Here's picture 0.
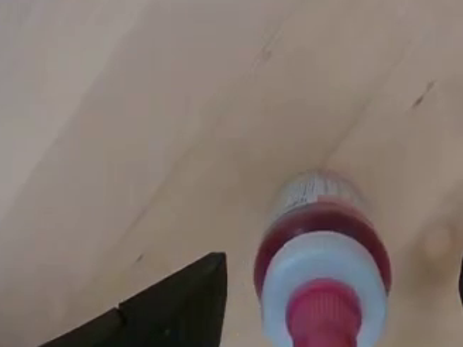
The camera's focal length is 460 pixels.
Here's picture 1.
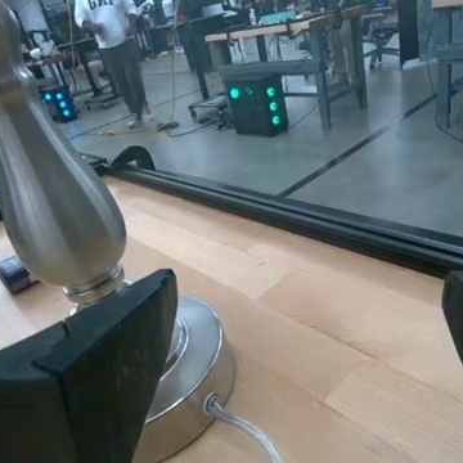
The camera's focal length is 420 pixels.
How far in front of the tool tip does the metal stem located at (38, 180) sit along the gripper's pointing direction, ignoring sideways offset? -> 10.5 cm
